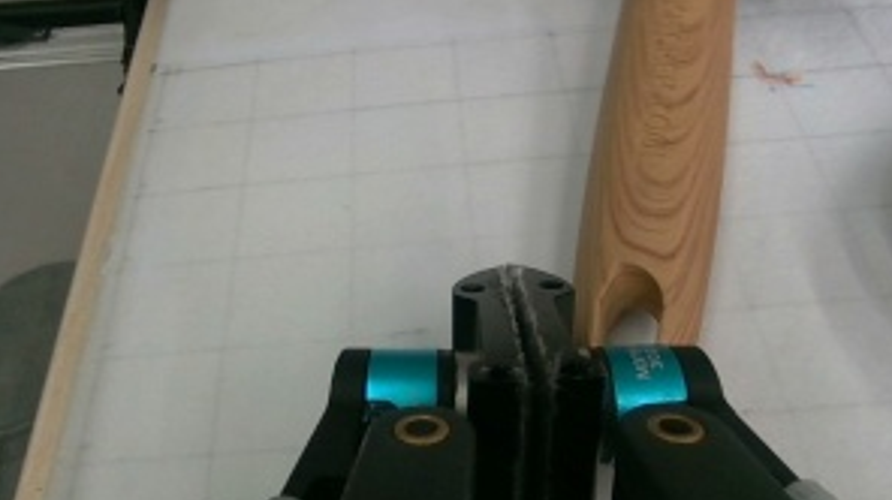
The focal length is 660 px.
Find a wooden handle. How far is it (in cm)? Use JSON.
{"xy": [649, 212], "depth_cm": 10.7}
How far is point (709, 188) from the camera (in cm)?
11.0
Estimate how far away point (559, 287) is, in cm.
9.2
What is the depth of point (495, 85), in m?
0.151
